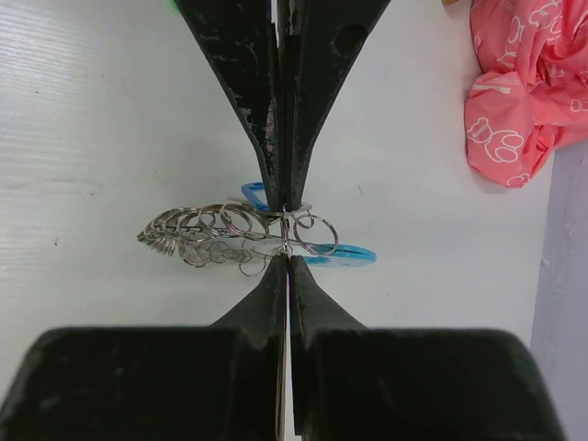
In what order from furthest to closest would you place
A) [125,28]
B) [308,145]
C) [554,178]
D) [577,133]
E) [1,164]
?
1. [554,178]
2. [577,133]
3. [125,28]
4. [1,164]
5. [308,145]

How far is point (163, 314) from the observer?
0.280 m

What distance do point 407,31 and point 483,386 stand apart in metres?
0.422

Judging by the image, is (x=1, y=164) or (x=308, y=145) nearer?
(x=308, y=145)

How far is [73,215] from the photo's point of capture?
0.243 meters

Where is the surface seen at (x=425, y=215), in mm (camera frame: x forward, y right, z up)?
(420, 155, 7)

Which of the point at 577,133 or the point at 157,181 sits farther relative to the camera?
the point at 577,133

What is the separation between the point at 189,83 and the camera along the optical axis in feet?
0.893

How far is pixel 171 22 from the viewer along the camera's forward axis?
26.1cm

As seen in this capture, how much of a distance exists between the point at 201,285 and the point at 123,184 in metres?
0.099

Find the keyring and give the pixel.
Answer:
[207,225]

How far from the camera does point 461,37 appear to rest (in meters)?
0.421

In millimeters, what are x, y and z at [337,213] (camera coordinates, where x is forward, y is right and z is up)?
(355, 43, 8)

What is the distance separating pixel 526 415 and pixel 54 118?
281mm

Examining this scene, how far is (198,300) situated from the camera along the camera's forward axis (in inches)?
11.54

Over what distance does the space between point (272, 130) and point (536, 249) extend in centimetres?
60.0

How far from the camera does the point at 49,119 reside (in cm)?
23.1

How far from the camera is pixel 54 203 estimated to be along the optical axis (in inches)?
9.33
